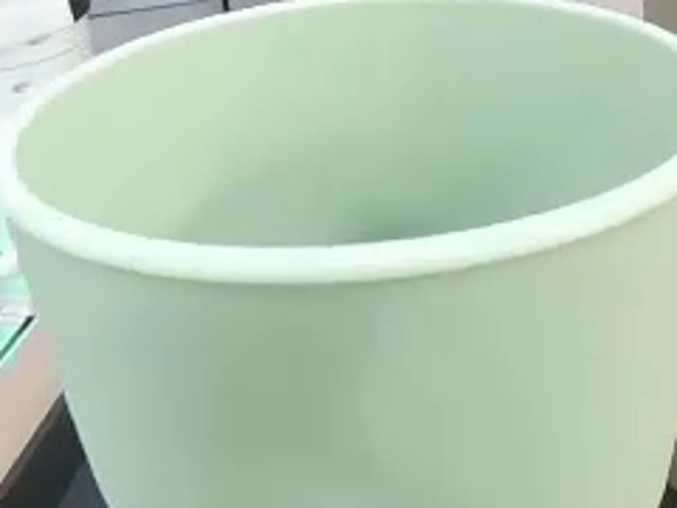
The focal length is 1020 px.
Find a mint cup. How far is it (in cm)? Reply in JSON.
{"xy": [354, 297], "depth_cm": 8.2}
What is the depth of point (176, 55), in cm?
14.1
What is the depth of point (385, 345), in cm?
8.7
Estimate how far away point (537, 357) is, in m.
0.090
